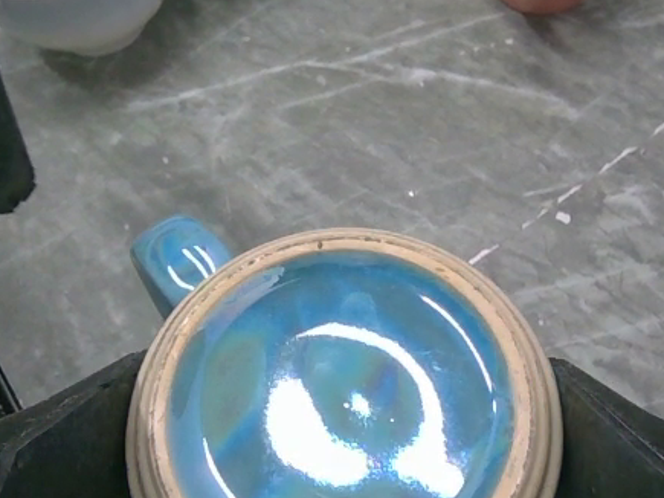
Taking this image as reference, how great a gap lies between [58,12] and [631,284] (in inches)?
12.35

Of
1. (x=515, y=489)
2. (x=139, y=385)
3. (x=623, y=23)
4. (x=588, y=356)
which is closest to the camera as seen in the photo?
(x=515, y=489)

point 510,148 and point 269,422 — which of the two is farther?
point 510,148

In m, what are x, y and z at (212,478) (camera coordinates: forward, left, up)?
(0.117, 0.021, -0.041)

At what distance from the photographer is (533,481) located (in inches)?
4.37

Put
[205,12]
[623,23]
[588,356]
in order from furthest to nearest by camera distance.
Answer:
[205,12] > [623,23] > [588,356]

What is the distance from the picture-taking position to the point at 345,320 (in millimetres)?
135

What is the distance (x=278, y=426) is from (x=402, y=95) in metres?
0.284

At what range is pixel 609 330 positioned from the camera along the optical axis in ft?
0.947

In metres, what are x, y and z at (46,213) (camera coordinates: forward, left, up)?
(0.350, 0.146, 0.018)

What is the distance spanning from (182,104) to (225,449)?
11.66 inches

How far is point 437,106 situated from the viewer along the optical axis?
370mm

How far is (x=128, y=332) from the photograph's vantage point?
30.8cm

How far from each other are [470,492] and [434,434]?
1.3 centimetres

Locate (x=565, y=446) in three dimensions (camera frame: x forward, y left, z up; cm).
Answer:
(12.0, -4.4, -3.7)

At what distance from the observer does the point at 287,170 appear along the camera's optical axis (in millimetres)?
353

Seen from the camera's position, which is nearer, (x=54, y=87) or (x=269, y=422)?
(x=269, y=422)

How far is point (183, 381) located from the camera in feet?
0.415

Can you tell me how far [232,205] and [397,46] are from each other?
14.3 centimetres

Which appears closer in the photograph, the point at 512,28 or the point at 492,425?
the point at 492,425

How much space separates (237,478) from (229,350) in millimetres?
25

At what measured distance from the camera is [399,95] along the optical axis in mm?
377

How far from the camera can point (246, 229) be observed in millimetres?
334
